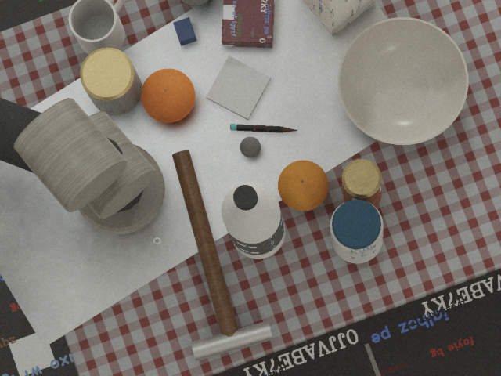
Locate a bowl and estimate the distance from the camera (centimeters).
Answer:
[402, 81], 298.9 centimeters

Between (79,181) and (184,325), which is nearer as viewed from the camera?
(79,181)

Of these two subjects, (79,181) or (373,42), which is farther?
(373,42)

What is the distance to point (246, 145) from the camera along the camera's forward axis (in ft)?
9.717

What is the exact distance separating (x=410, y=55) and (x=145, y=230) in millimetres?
443

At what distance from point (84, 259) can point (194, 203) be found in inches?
6.86

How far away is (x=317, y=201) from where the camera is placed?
2925 millimetres

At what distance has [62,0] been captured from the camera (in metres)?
3.788

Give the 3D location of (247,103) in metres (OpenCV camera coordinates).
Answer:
(-0.004, -0.119, 2.991)

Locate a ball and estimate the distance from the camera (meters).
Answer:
(250,146), 2.960 meters

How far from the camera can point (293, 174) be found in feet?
9.573

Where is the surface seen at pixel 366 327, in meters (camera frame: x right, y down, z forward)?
(0.199, 0.237, 3.661)

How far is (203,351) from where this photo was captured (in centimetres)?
292.1

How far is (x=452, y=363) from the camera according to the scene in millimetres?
3643

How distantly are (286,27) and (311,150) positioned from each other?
180 mm

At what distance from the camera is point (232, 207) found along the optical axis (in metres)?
2.750

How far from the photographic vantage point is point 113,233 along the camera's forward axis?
2.975 m

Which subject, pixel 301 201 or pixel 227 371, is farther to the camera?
pixel 227 371

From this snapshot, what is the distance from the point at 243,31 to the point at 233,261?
1.051 ft
